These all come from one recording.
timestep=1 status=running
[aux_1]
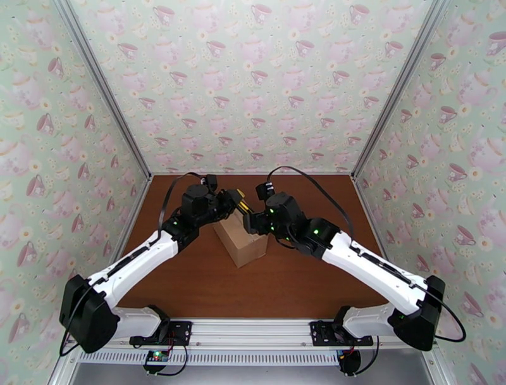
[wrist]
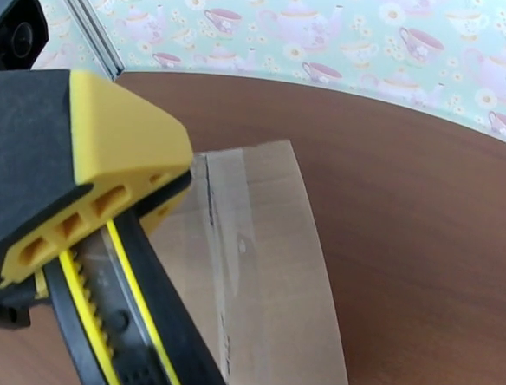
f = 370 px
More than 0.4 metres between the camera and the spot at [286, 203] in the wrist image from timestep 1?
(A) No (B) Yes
A
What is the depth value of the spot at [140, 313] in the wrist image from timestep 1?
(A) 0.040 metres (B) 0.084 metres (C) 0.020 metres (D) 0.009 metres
B
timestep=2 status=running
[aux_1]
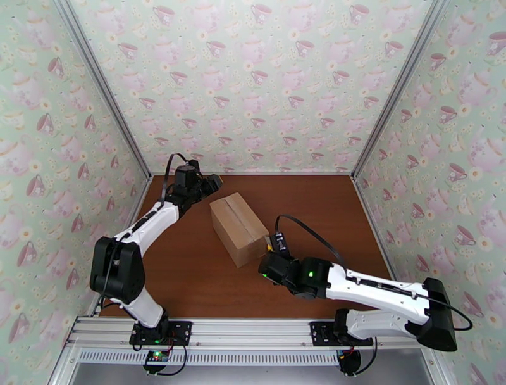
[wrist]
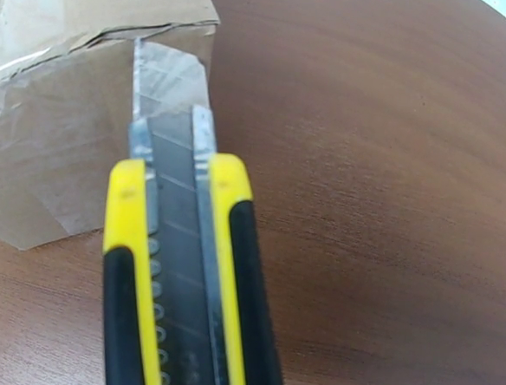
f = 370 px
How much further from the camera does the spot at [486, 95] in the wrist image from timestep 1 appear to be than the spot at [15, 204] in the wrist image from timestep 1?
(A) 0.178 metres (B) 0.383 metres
B
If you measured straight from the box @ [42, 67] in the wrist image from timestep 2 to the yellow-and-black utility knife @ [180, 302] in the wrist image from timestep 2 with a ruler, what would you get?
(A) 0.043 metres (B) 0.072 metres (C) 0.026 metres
B
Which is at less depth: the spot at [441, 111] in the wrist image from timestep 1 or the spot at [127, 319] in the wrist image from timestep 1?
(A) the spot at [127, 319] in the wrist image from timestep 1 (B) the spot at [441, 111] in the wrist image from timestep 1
A
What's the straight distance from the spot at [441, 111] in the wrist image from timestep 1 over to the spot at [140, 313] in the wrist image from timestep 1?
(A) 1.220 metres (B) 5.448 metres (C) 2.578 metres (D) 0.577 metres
D
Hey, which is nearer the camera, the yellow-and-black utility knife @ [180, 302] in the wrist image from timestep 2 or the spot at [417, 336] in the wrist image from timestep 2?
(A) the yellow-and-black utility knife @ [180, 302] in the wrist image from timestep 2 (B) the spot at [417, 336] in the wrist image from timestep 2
A
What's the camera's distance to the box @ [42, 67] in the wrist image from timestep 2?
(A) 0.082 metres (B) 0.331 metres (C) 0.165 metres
A
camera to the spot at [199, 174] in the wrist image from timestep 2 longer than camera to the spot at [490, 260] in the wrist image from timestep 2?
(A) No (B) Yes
A
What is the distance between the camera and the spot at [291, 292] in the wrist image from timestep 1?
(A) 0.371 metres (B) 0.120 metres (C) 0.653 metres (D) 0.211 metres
D
